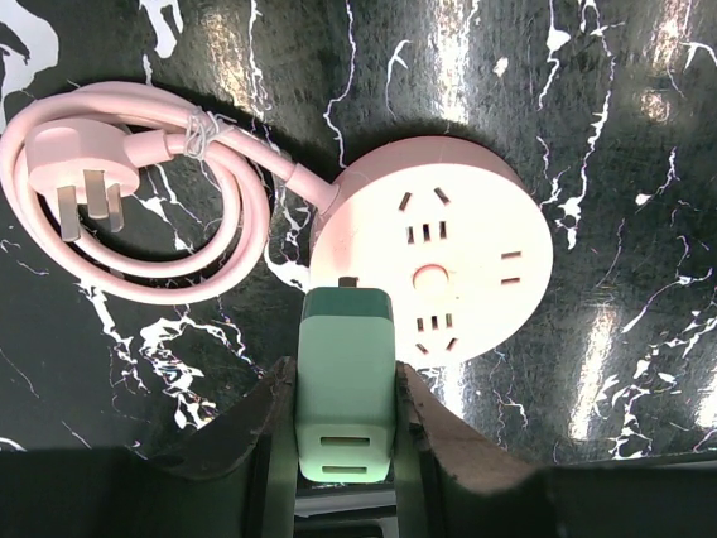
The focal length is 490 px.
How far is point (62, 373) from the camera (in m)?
0.268
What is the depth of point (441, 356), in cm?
22.9
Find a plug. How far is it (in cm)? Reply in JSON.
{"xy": [82, 161], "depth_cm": 16.7}
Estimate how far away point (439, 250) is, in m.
0.195
